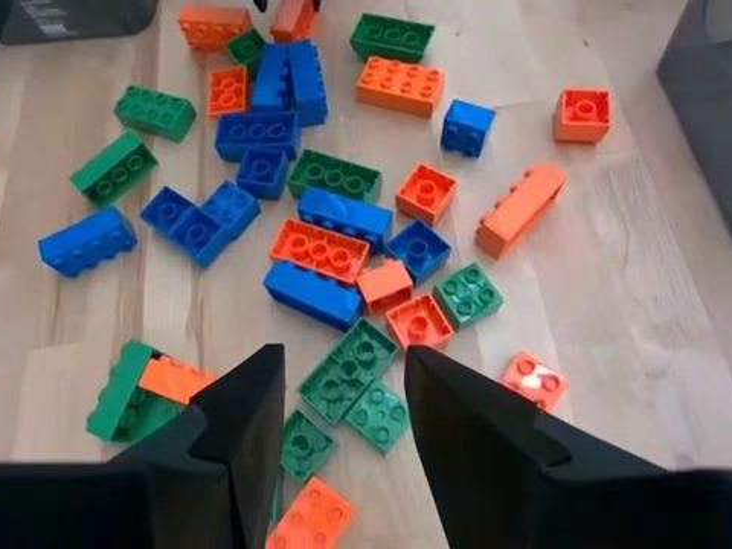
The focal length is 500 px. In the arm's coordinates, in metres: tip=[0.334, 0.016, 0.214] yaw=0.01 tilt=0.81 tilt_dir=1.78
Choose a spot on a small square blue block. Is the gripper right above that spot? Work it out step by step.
Small square blue block: pixel (415, 244)
Going straight down, the gripper lands at: (392, 448)
Gap right in the image ~ 0.023 m
Gap up in the image ~ 0.130 m
Image right, in the arm's axes = (cos(yaw), sin(yaw)) = (cos(0.01), sin(0.01)) = (1.000, 0.010)
Image up, in the arm's axes = (-sin(yaw), cos(yaw)) = (-0.010, 1.000)
Move = gap right * image right + gap up * image up = 0.023 * (1.000, 0.010) + 0.130 * (-0.010, 1.000) = (0.022, 0.130) m
New position = tip + move = (0.334, 0.016) + (0.022, 0.130) = (0.356, 0.146) m
Length of the move = sqrt(0.022**2 + 0.130**2) = 0.132 m
Lined up (within 0.02 m)? 0.132 >= 0.02, so no
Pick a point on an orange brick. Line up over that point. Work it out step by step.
Orange brick: pixel (401, 86)
Going straight down, the gripper lands at: (392, 448)
Gap right in the image ~ 0.025 m
Gap up in the image ~ 0.267 m
Image right, in the arm's axes = (cos(yaw), sin(yaw)) = (cos(0.01), sin(0.01)) = (1.000, 0.010)
Image up, in the arm's axes = (-sin(yaw), cos(yaw)) = (-0.010, 1.000)
Move = gap right * image right + gap up * image up = 0.025 * (1.000, 0.010) + 0.267 * (-0.010, 1.000) = (0.022, 0.267) m
New position = tip + move = (0.334, 0.016) + (0.022, 0.267) = (0.356, 0.283) m
Length of the move = sqrt(0.022**2 + 0.267**2) = 0.268 m
Lined up already (within 0.02 m)? 0.268 >= 0.02, so no
